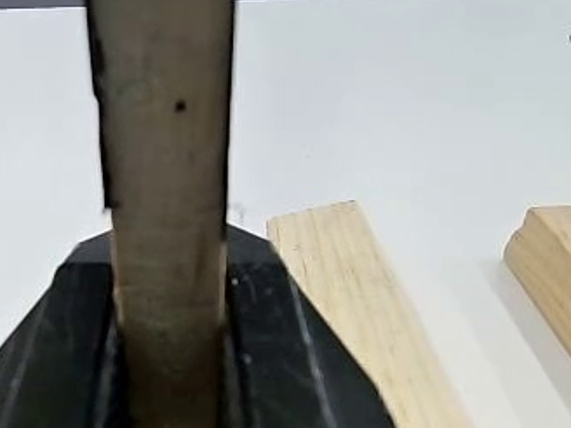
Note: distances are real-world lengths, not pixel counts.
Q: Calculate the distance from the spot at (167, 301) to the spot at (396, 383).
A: 104 millimetres
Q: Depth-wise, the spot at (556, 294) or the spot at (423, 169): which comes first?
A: the spot at (556, 294)
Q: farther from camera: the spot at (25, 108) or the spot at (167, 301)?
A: the spot at (25, 108)
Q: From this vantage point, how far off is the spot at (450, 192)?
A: 257 millimetres
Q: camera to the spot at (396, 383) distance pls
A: 149 millimetres
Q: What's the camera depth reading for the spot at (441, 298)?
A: 202 millimetres
